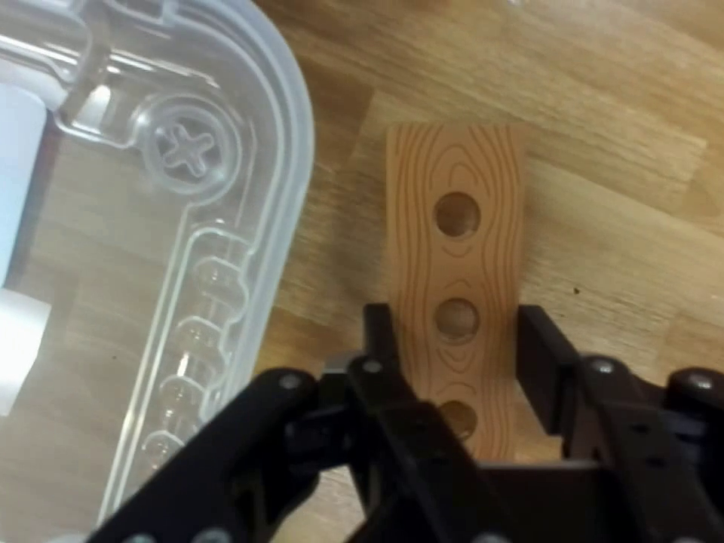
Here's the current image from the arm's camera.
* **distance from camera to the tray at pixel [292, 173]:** 178 millimeters.
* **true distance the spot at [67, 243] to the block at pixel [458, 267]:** 126 millimeters.
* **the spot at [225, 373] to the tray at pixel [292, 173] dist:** 71 millimeters.
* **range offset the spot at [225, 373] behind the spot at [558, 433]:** 48 millimeters.
